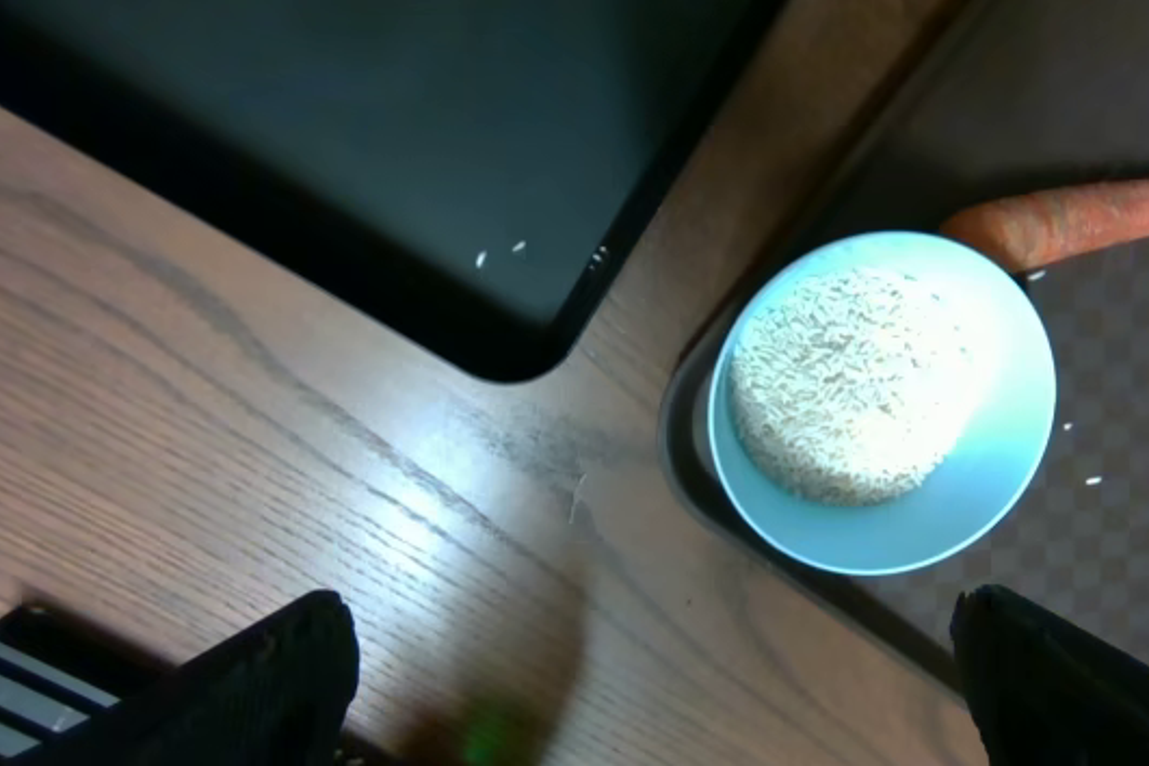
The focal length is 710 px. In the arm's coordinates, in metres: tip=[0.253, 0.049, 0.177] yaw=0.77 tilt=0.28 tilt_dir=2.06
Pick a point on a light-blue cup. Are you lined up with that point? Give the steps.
Light-blue cup: at (892, 537)
Going straight down, the gripper lands at: (610, 373)
Gap right in the image ≈ 0.105 m
Gap up in the image ≈ -0.056 m
Image right, in the arm's axes = (cos(yaw), sin(yaw)) = (cos(0.77), sin(0.77)) = (0.718, 0.696)
Image up, in the arm's axes = (-sin(yaw), cos(yaw)) = (-0.696, 0.718)
Move = gap right × image right + gap up × image up = 0.105 × (0.718, 0.696) + (-0.056) × (-0.696, 0.718) = (0.114, 0.033) m
Goal = tip + move = (0.253, 0.049) + (0.114, 0.033) = (0.367, 0.082) m
Length of the move = √(0.114² + 0.033²) = 0.119 m
Lined up (within 0.02 m)? 0.119 ≥ 0.02, so no
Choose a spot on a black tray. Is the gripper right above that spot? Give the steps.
Black tray: at (1085, 83)
Going straight down, the gripper lands at: (610, 373)
Gap right in the image ≈ 0.179 m
Gap up in the image ≈ 0.113 m
Image right, in the arm's axes = (cos(yaw), sin(yaw)) = (cos(0.77), sin(0.77)) = (0.718, 0.696)
Image up, in the arm's axes = (-sin(yaw), cos(yaw)) = (-0.696, 0.718)
Move = gap right × image right + gap up × image up = 0.179 × (0.718, 0.696) + 0.113 × (-0.696, 0.718) = (0.050, 0.206) m
Goal = tip + move = (0.253, 0.049) + (0.050, 0.206) = (0.303, 0.255) m
Length of the move = √(0.050² + 0.206²) = 0.212 m
Lined up (within 0.02 m)? 0.212 ≥ 0.02, so no
